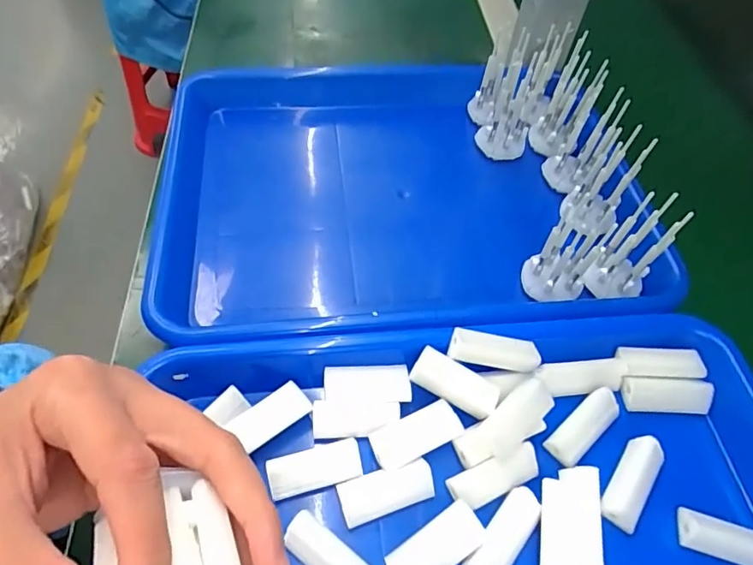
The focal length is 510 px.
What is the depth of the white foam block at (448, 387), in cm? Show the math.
Edge pixels: (415, 361), (495, 407)
True size ≈ 4.9 cm
Size in pixels = √((495 − 415)² + (407 − 361)²) = 92 px
Distance from the camera = focal length × true size / size in pixels = 510 × 4.9 / 92 = 27.2 cm
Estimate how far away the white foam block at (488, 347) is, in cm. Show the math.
Edge pixels: (449, 342), (541, 360)
True size ≈ 5.0 cm
Size in pixels = √((541 − 449)² + (360 − 342)²) = 94 px
Distance from the camera = focal length × true size / size in pixels = 510 × 5.0 / 94 = 27.1 cm
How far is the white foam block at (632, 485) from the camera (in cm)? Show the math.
Edge pixels: (651, 435), (613, 525)
True size ≈ 4.8 cm
Size in pixels = √((651 − 613)² + (525 − 435)²) = 98 px
Distance from the camera = focal length × true size / size in pixels = 510 × 4.8 / 98 = 25.0 cm
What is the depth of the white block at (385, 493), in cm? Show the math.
Edge pixels: (341, 508), (432, 473)
True size ≈ 4.8 cm
Size in pixels = √((432 − 341)² + (508 − 473)²) = 97 px
Distance from the camera = focal length × true size / size in pixels = 510 × 4.8 / 97 = 25.2 cm
